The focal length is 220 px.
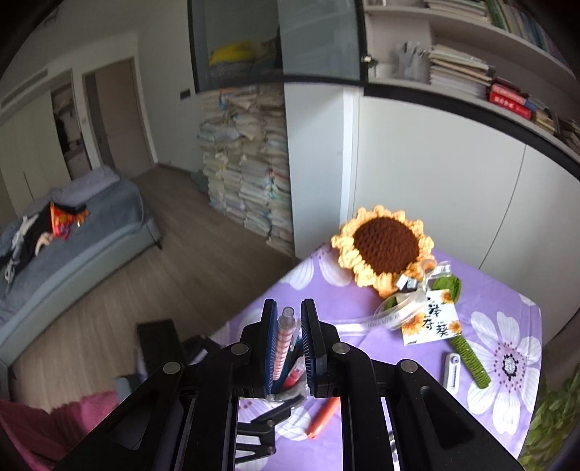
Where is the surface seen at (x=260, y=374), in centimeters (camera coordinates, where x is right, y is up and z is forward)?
(-1.0, -4.4, 6.9)

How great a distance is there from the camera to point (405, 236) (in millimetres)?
367

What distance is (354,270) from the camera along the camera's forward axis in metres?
0.369

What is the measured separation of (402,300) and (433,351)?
104 mm

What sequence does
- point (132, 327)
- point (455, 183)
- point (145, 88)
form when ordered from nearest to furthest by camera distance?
point (455, 183) < point (132, 327) < point (145, 88)

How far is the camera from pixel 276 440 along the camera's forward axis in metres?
0.202

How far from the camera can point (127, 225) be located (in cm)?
107.3

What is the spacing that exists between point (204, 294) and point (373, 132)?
1.012 m

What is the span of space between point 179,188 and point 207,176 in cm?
80.4

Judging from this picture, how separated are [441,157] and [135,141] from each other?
12.779 feet

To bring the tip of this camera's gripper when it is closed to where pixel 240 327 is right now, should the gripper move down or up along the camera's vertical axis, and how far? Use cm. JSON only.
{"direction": "down", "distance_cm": 9.1}

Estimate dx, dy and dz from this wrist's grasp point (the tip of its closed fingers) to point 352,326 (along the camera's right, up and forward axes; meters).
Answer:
(0.100, -0.087, 0.199)

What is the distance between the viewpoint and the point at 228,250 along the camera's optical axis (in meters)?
1.294

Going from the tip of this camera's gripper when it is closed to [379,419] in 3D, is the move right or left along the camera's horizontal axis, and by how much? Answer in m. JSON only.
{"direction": "right", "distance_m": 0.023}

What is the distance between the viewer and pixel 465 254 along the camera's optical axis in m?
0.555

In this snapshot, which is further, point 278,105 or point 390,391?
point 278,105

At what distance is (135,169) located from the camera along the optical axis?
9.329 feet

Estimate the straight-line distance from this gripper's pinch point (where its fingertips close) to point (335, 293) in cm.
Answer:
27.0

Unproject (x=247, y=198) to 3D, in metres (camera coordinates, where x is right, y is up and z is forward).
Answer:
(-0.236, 0.290, 1.268)

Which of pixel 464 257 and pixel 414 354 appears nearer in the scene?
pixel 414 354

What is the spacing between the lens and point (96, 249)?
949mm

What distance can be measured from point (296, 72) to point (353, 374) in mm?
499

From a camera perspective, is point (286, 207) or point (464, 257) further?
point (286, 207)

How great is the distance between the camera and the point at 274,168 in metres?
1.019

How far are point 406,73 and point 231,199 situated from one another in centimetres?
125.2

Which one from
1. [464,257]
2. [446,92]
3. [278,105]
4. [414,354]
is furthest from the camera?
[278,105]

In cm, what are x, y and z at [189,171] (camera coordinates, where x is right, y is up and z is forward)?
(-120.0, 92.9, 242.5)
